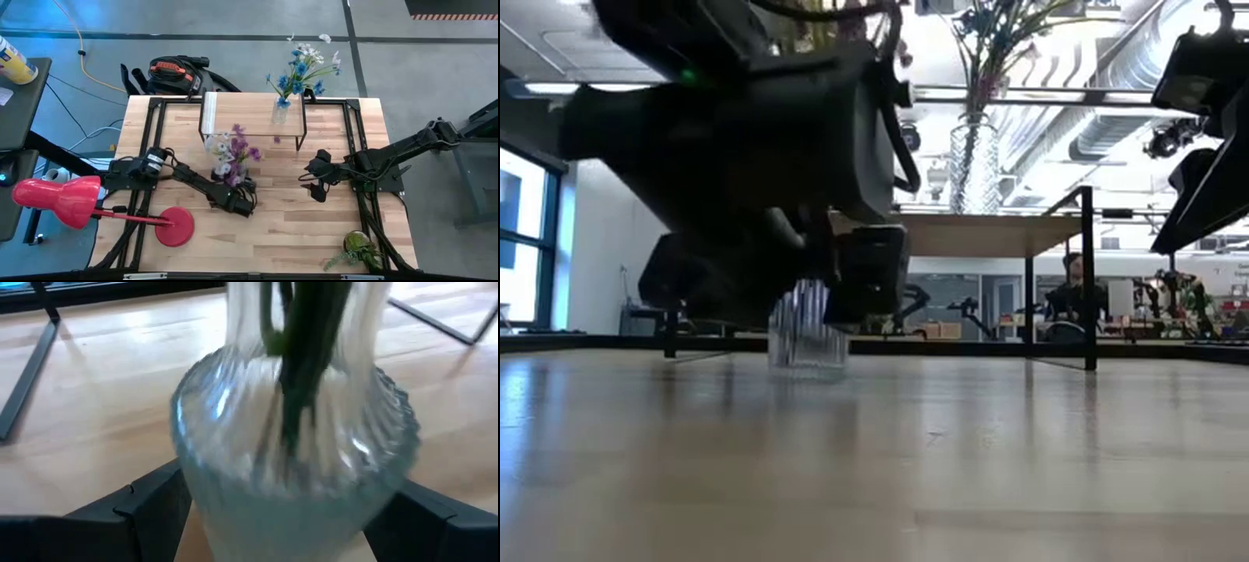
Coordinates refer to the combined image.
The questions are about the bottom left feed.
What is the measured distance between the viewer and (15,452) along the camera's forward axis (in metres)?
0.163

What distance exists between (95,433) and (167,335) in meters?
0.146

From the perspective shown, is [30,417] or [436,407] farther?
[436,407]

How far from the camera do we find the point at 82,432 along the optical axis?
17.8 centimetres

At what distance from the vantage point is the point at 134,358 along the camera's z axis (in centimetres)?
24.4

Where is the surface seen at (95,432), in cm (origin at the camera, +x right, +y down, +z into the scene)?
(-11.0, 0.6, 17.8)

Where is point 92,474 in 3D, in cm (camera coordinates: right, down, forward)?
(-9.8, 3.1, 15.5)

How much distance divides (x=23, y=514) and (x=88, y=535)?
0.440 feet

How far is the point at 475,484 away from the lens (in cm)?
16.6

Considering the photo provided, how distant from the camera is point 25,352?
24.2cm

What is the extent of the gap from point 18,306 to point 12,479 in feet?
0.880

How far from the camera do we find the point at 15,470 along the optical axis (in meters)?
0.154

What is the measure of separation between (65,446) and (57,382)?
0.079m

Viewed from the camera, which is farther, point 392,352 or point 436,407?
point 392,352

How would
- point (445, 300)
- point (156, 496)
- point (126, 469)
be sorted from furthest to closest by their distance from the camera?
point (445, 300) → point (126, 469) → point (156, 496)

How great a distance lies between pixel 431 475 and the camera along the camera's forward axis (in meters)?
0.169

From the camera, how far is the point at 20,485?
0.147 metres
